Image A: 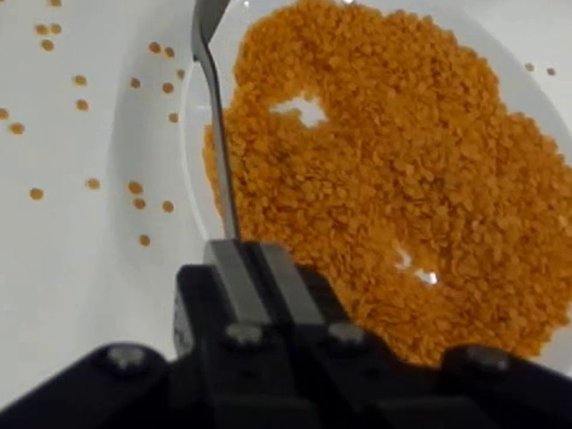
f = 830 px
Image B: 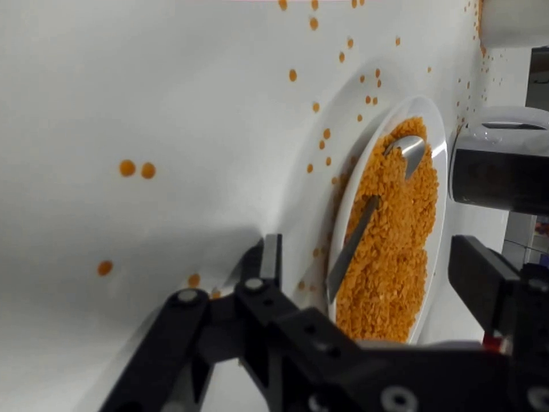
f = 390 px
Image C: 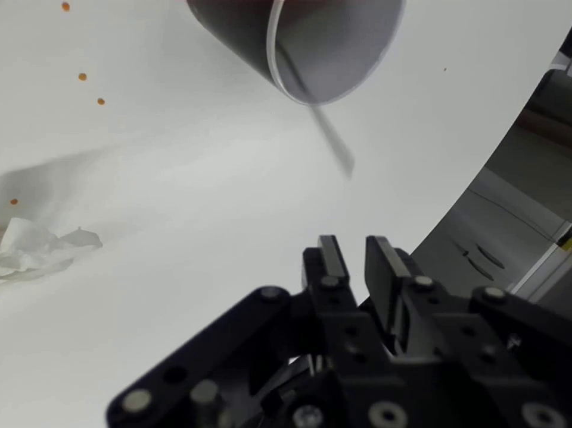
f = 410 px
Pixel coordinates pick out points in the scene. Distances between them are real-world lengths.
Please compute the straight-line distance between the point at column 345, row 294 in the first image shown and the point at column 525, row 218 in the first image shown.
around 9.3 cm
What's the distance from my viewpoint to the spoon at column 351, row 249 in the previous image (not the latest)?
around 18.2 cm
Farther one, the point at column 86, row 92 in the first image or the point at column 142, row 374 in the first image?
the point at column 86, row 92 in the first image
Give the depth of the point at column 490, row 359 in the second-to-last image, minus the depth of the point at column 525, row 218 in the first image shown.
-28.2 cm
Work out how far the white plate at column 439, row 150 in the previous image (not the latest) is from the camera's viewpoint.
around 28.9 cm
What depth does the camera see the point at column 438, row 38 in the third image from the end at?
around 38.2 cm
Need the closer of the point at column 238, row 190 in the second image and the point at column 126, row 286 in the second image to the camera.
the point at column 126, row 286 in the second image
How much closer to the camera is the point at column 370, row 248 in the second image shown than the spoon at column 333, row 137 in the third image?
20.4 cm
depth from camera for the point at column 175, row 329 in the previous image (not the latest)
around 9.9 cm
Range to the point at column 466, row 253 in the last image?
around 228.5 cm
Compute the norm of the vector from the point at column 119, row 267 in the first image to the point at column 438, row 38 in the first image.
around 18.3 cm
